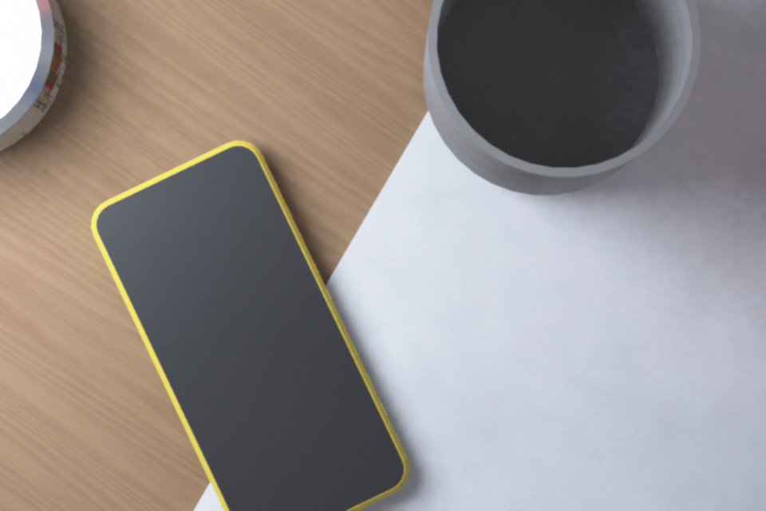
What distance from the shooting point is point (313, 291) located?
685 millimetres

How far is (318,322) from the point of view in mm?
685

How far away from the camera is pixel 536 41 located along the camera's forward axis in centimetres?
69.3

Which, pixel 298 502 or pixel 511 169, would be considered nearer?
pixel 511 169

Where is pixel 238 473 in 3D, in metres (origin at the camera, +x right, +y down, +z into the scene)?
(-0.053, 0.080, 0.682)

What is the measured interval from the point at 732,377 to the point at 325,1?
20.8 centimetres

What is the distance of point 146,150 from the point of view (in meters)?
0.70

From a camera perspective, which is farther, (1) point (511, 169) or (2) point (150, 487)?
(2) point (150, 487)

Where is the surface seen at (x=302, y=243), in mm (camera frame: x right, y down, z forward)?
(-30, -4, 687)

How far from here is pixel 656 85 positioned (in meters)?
0.69

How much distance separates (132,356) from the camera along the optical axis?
2.278ft

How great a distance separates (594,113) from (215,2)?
0.488ft

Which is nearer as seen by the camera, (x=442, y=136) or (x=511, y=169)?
(x=511, y=169)

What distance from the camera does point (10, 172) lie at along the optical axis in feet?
2.29

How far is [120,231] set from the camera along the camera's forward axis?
68.6 centimetres

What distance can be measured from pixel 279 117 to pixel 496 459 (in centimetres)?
15.2

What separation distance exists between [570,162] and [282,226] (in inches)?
4.34

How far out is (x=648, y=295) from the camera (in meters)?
0.69

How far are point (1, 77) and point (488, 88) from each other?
0.586 ft

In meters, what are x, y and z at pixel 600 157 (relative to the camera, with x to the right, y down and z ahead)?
(0.081, -0.037, 0.691)

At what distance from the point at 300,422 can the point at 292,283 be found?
0.05 meters
